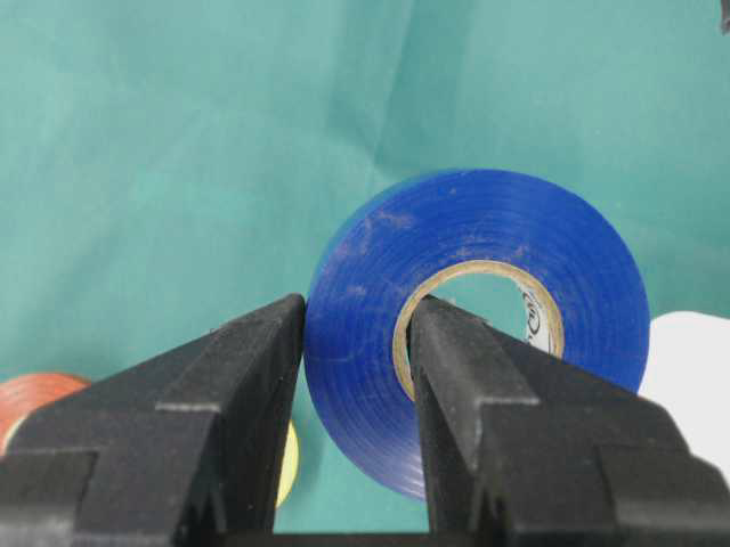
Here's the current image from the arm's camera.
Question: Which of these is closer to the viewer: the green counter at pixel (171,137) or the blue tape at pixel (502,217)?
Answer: blue tape

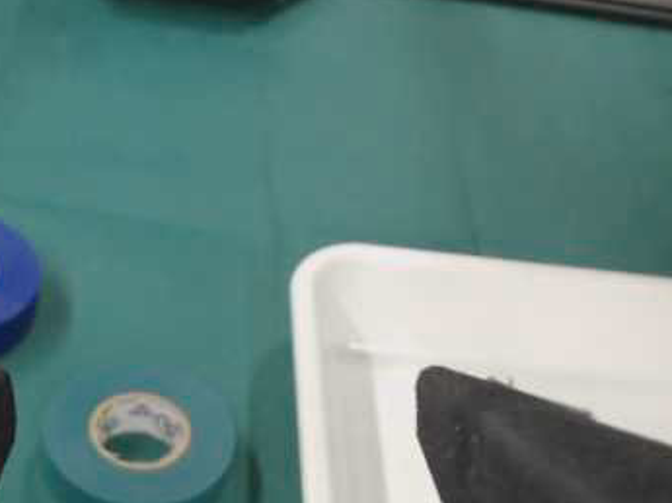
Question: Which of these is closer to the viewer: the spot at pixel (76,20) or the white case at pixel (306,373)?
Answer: white case at pixel (306,373)

